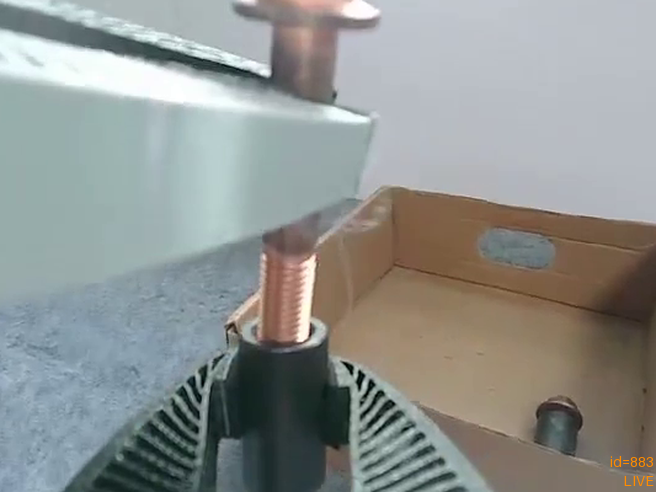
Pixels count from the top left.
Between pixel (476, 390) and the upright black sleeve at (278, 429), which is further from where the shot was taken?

pixel (476, 390)

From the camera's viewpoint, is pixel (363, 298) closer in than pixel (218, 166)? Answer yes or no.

no

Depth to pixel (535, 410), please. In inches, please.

11.4 inches

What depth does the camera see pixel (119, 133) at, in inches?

2.4 inches

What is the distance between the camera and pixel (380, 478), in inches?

3.5 inches

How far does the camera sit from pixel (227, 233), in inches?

3.1 inches

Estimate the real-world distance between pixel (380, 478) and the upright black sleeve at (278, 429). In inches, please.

1.2 inches

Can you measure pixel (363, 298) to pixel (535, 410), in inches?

5.5 inches

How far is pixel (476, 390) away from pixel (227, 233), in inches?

10.1 inches

